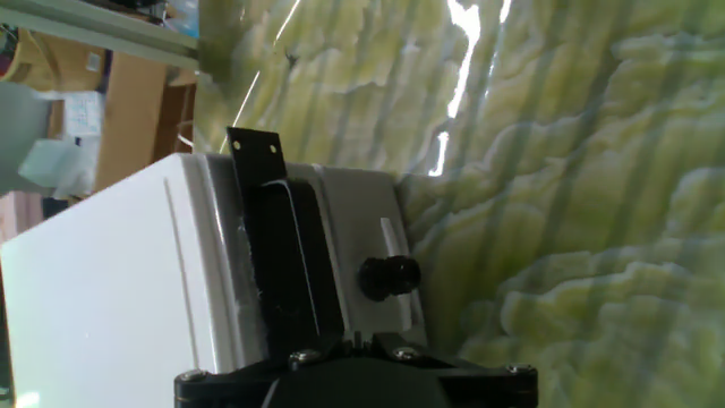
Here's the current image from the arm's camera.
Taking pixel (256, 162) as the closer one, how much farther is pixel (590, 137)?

5.1 cm

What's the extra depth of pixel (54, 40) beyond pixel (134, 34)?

86.5 cm

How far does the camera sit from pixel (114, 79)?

138.9 cm

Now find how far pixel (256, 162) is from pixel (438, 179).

16.4 cm

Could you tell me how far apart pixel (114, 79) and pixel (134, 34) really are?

109.1 cm

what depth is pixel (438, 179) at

39.9 cm

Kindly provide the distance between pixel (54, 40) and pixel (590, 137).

138.3 cm

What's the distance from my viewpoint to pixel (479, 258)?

37.9 cm

